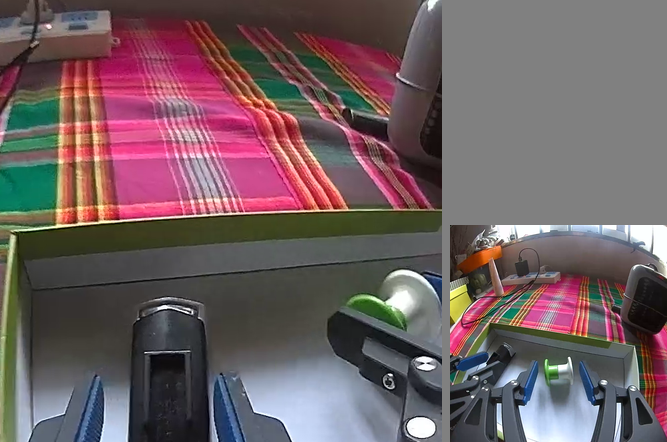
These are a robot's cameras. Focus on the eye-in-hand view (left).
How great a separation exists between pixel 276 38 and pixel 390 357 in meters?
0.417

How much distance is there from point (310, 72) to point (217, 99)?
0.141 metres

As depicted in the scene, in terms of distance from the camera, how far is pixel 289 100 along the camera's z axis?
1.056 ft

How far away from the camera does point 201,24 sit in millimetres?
437

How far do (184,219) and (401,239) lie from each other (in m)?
0.114

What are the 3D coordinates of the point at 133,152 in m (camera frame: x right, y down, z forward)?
(-0.049, -0.040, 0.231)

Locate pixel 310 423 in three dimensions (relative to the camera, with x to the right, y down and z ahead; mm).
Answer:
(35, 72, 135)

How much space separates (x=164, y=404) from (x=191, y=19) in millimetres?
451

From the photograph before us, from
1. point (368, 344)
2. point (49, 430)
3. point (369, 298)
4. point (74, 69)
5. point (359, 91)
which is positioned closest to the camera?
point (49, 430)

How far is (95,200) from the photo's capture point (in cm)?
19.8

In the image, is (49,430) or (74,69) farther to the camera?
(74,69)

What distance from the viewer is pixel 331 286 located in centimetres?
18.4

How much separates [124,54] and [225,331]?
0.279 meters

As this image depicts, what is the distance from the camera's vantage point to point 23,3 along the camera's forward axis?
40.5cm

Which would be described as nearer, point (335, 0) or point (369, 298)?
point (369, 298)

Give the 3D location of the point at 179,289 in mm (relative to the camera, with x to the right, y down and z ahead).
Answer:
(-17, 28, 166)

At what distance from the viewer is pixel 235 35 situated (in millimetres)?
429

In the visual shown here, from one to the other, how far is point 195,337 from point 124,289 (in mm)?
48

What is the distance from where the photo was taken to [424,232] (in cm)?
19.7

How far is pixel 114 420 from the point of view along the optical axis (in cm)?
12.3

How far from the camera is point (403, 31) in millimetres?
568

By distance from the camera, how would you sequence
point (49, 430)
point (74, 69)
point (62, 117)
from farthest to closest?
point (74, 69) > point (62, 117) > point (49, 430)
